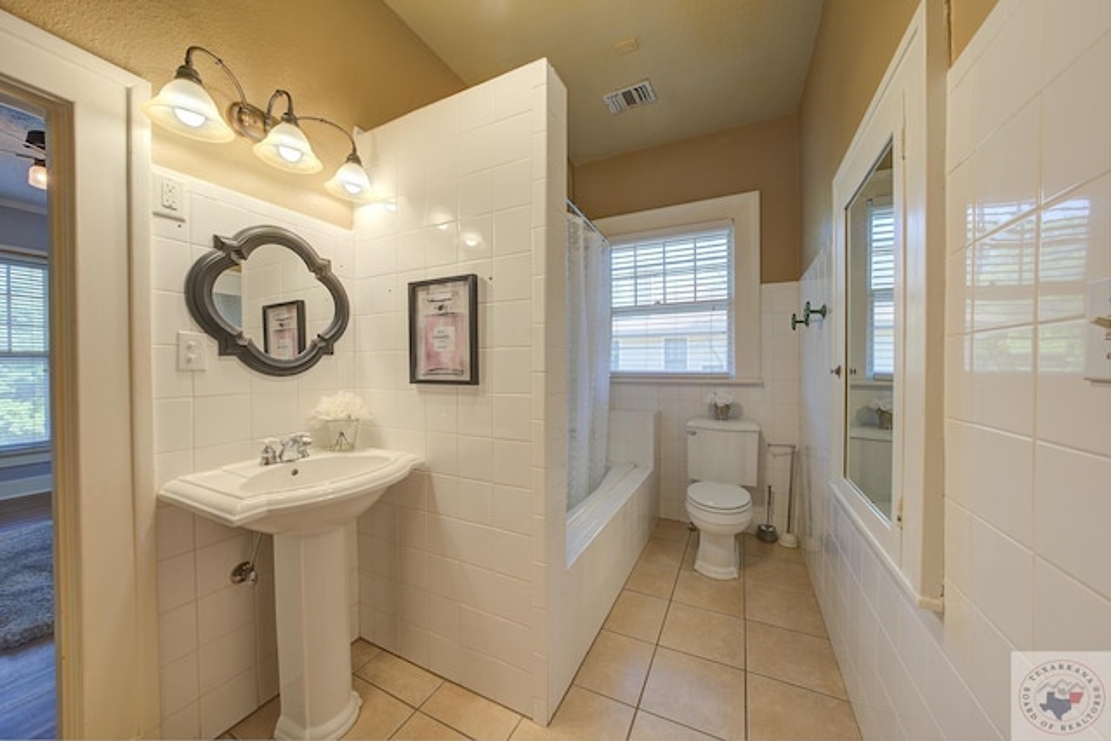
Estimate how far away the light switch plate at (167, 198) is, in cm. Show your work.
Edges: (169, 177), (169, 219)
Actual size ≈ 12.5 cm
Size in pixels = 219 - 177 = 42 px
Focal length ≈ 390 px
Distance from the camera = focal length * actual size / size in pixels = 390 * 12.5 / 42 = 116.1 cm
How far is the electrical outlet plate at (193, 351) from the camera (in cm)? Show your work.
Edges: (191, 331), (191, 371)
Actual size ≈ 12.4 cm
Size in pixels = 371 - 331 = 40 px
Distance from the camera = focal length * actual size / size in pixels = 390 * 12.4 / 40 = 120.9 cm
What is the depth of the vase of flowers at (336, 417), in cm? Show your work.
Edges: (309, 418), (369, 418)
Actual size ≈ 24.1 cm
Size in pixels = 369 - 309 = 60 px
Distance from the camera = focal length * actual size / size in pixels = 390 * 24.1 / 60 = 156.7 cm
